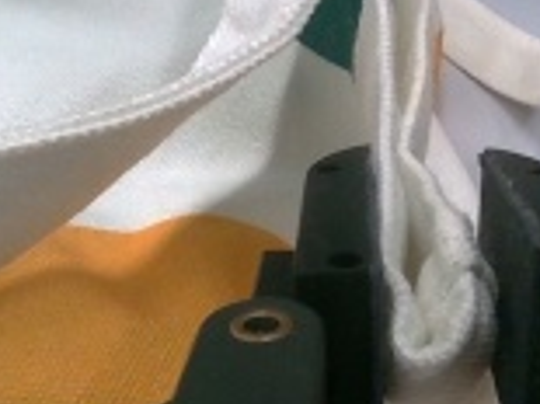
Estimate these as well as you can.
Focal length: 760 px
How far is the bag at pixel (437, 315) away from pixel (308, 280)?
2.2 cm
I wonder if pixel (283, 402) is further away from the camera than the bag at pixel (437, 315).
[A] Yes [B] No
[B]
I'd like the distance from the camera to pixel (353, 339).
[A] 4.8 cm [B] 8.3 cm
[B]
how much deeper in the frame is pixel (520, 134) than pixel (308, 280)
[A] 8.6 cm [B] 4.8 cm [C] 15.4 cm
[C]
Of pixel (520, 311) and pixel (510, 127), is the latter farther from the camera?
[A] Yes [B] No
[A]
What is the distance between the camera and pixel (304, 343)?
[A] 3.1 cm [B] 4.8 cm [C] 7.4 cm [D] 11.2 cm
[C]
